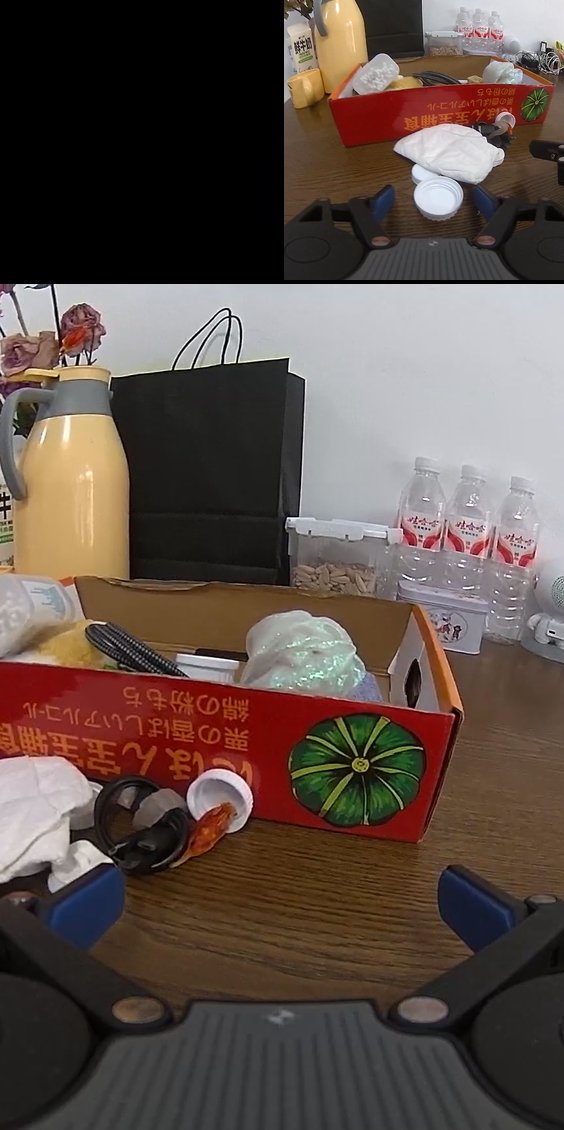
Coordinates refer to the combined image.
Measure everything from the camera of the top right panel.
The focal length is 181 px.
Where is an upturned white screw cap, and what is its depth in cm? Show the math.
Pixel: (437, 196)
Edge pixels: (413, 198), (463, 198)
Apparent size = 463 - 413 = 50 px
Physical size ≈ 4.1 cm
Distance from the camera = focal length × physical size / apparent size = 181 × 4.1 / 50 = 14.8 cm
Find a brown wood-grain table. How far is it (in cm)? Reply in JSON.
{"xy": [302, 156], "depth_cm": 21.0}
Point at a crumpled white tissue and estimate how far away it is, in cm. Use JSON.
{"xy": [450, 151], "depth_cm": 18.4}
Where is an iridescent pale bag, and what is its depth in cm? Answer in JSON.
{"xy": [502, 73], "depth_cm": 24.3}
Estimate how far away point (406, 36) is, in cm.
47.9
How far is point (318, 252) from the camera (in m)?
0.045
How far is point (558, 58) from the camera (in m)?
0.590
